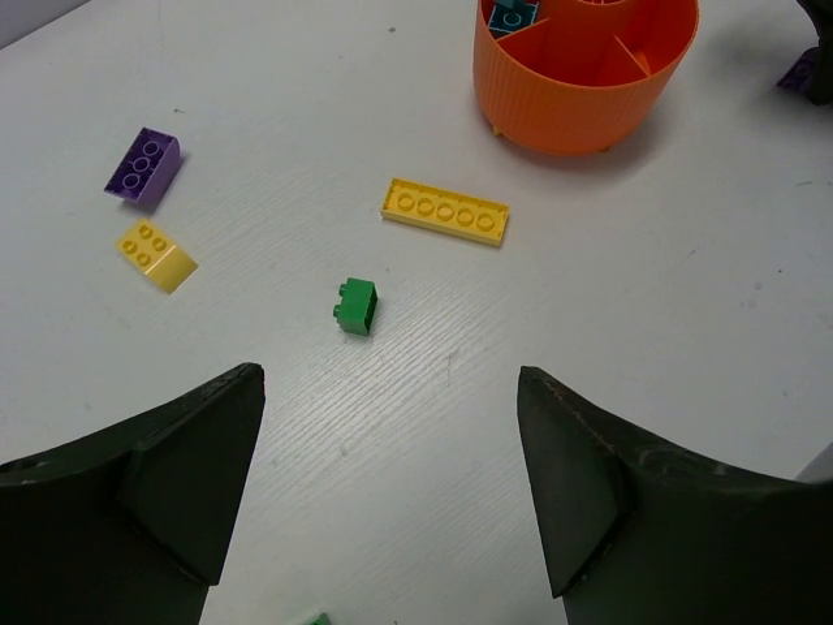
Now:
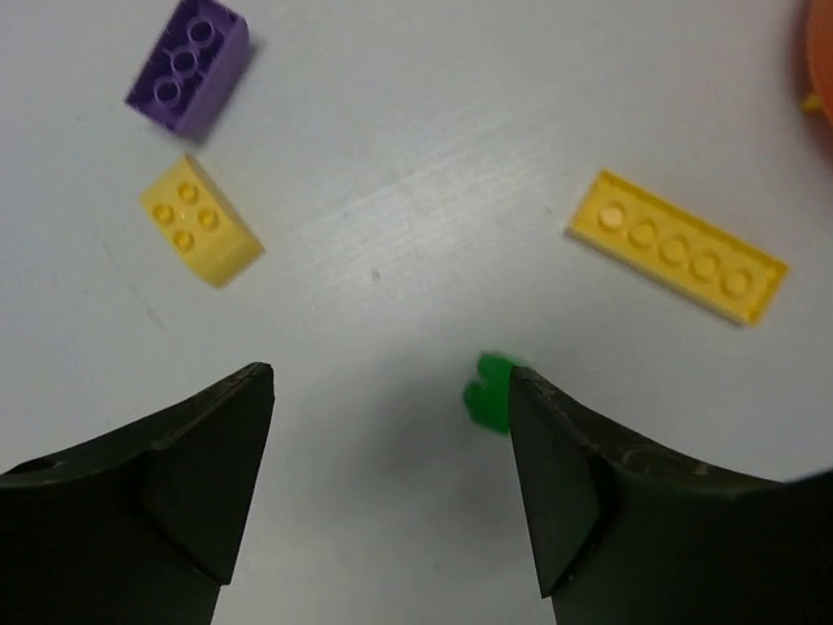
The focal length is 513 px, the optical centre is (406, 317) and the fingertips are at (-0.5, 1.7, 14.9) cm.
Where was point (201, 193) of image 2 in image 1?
[154, 231]
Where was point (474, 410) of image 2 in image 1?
[340, 322]
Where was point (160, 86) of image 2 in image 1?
[127, 179]
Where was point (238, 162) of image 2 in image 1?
[177, 219]
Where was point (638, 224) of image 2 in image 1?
[421, 203]
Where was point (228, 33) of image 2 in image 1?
[167, 146]
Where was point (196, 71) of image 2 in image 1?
[148, 168]
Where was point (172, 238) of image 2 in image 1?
[135, 259]
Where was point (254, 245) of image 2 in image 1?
[191, 263]
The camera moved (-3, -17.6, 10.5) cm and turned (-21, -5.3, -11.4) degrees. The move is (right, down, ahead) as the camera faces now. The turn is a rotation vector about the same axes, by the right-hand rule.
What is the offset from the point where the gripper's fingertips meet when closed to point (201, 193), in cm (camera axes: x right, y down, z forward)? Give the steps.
Same point in image 1: (154, 231)
Lens distortion: small
Corrected for the turn = (154, 231) rotated by (21, 5.3, 11.4) degrees = (220, -28)
Shift in y = -28 - 193 = -221 px
Pixels from centre = -28 - 317 = -345 px
Depth = (focal length × move down - pixels from centre × move ahead) / shift = (513 × (-17.6) - (-345) × 10.5) / (-221) = (-9028.8 - (-3622.5)) / (-221) = -5406.3 / (-221) = 24.5 cm
Right of the camera = (x - centre x) × depth / focal length = (201 - 406) × 24.5 / 513 = -9.8 cm
Down from the camera = (y - centre y) × depth / focal length = (193 - 317) × 24.5 / 513 = -5.9 cm
Offset = (right, down, depth) - fingertips = (-9.8, -5.9, 24.5) - (-0.5, 1.7, 14.9) = (-9.3, -7.6, 9.6) cm
If I closed now, would that point be between the fingertips? no
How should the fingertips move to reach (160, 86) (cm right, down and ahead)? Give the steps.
Same point in image 1: (127, 179)
Lens distortion: small
Corrected for the turn = (127, 179) rotated by (21, 5.3, 11.4) degrees = (193, -104)
Shift in y = -104 - 86 = -190 px
Pixels from centre = -104 - 317 = -421 px
Depth = (focal length × move down - pixels from centre × move ahead) / shift = (513 × (-17.6) - (-421) × 10.5) / (-190) = (-9028.8 - (-4420.5)) / (-190) = -4608.3 / (-190) = 24.3 cm
Right of the camera ≈ -11.8 cm
Down from the camera ≈ -11.1 cm
Offset = (right, down, depth) - fingertips = (-11.8, -11.1, 24.3) - (-0.5, 1.7, 14.9) = (-11.3, -12.8, 9.4) cm
If I closed now, would that point be between the fingertips? no
